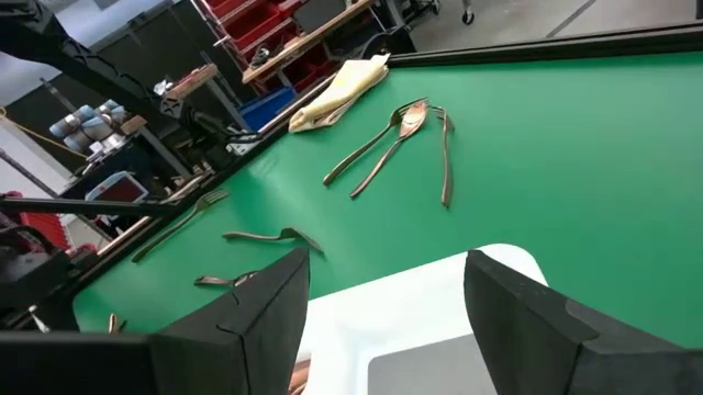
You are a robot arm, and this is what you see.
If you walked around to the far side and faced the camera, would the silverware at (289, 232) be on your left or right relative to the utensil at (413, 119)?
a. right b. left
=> a. right
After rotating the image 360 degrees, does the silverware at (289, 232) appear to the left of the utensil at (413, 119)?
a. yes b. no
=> a. yes
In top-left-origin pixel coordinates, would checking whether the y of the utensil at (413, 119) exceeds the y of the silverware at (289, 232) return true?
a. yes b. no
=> b. no
